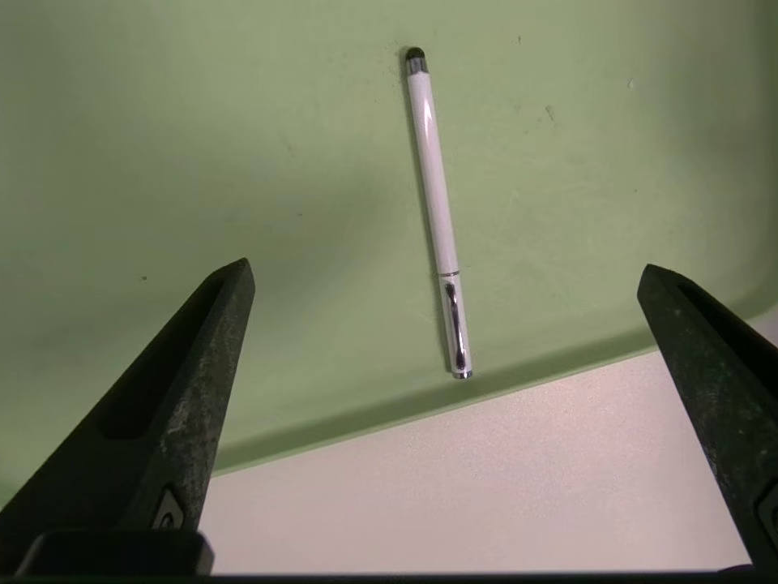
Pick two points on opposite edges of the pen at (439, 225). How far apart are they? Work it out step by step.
Real size ≈ 14.0 cm
Endpoints: (412, 48), (463, 379)
Apparent size = √((463 − 412)² + (379 − 48)²) = 335 px
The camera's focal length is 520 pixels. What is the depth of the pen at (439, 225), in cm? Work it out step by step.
Distance from the camera = focal length × real size ÷ apparent size = 520 × 14.0 ÷ 335 = 21.7 cm
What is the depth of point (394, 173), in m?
0.221
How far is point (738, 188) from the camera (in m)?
0.246
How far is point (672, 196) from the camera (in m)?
0.241
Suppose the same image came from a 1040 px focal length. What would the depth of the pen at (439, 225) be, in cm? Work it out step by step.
Distance from the camera = focal length × real size ÷ apparent size = 1040 × 14.0 ÷ 335 = 43.5 cm
